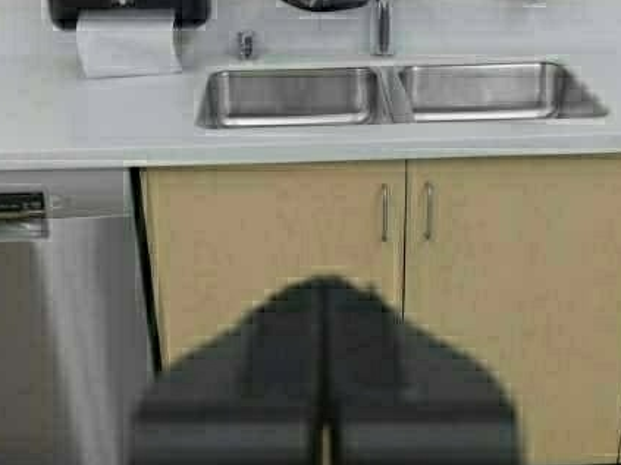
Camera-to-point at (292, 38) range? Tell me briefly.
Somewhere near 6.6 feet.

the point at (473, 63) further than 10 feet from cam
No

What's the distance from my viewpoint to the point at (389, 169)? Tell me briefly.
About 5.2 feet.

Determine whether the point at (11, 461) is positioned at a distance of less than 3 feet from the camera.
No

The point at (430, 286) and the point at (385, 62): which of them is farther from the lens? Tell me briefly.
Farther: the point at (385, 62)

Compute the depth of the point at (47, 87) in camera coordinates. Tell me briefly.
Roughly 6.0 feet.

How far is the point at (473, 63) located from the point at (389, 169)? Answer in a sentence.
It's about 1.5 feet.

